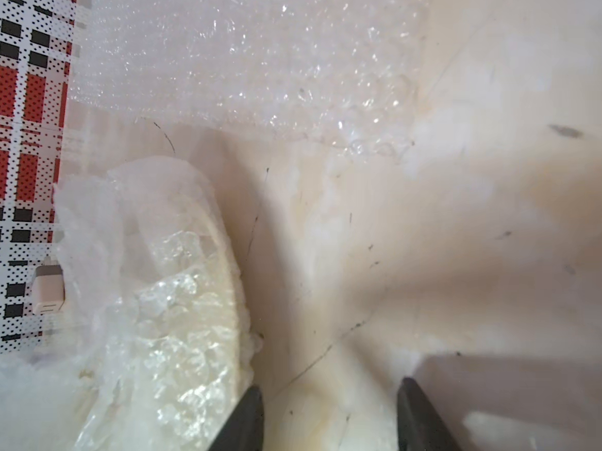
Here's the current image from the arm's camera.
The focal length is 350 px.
Where along the depth axis is the flat bubble wrap sheet near (255, 16), counting from the camera? (in cm)

approximately 16.1cm

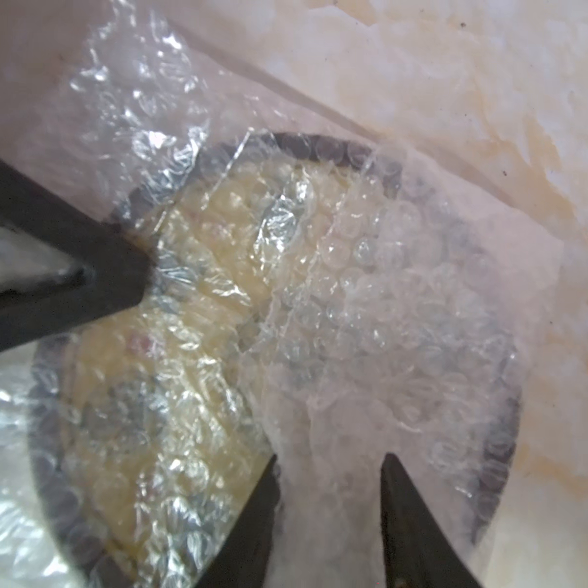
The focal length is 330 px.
Where along the depth axis is the yellow plate near (180, 326), counting from the camera? (in cm)

approximately 11.6cm

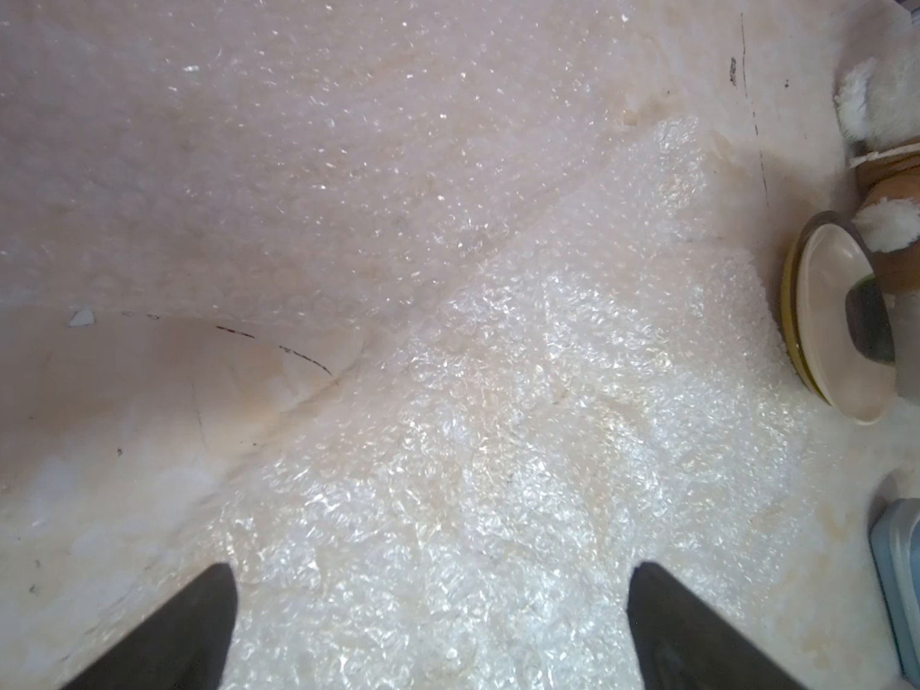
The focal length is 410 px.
Where along the depth axis is the dark-rimmed plate near (829, 327), counting from the camera? (in cm)

approximately 34.7cm

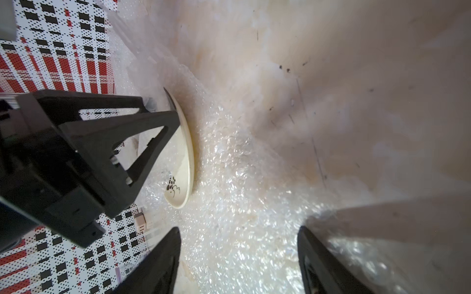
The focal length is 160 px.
Where along the depth axis is the bubble wrap near (242, 191), counting from the camera? (in cm)

approximately 13.9cm

